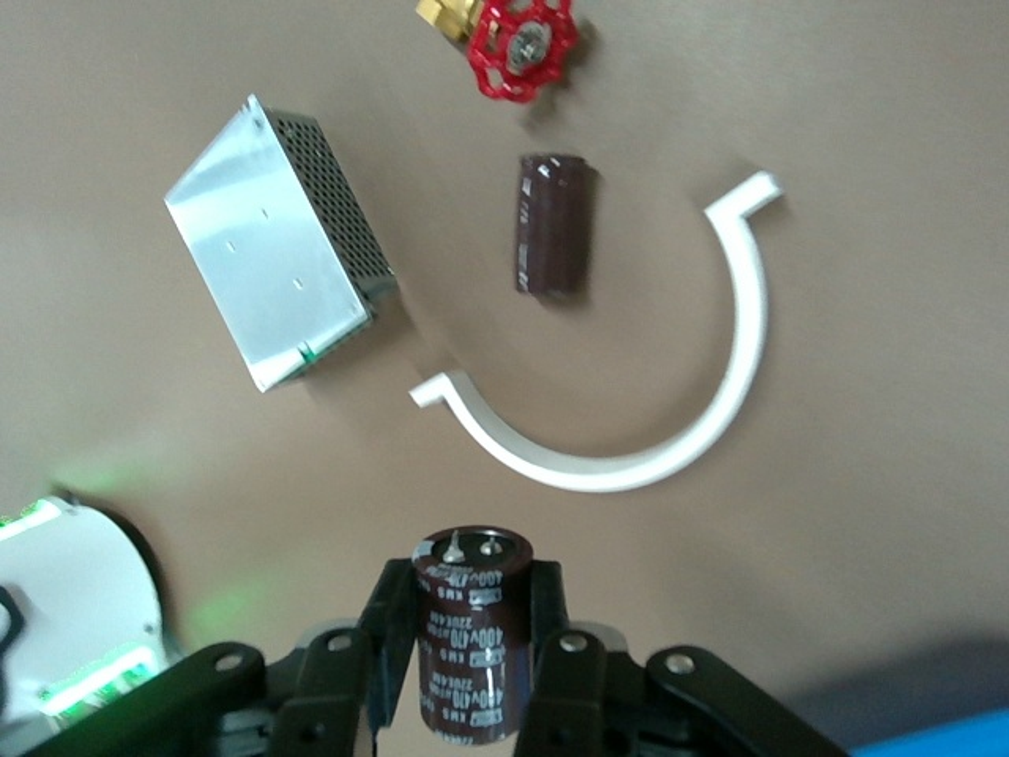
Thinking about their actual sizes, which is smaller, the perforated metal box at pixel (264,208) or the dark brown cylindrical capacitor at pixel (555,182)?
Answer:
the dark brown cylindrical capacitor
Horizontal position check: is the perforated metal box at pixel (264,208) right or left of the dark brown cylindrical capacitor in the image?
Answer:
left
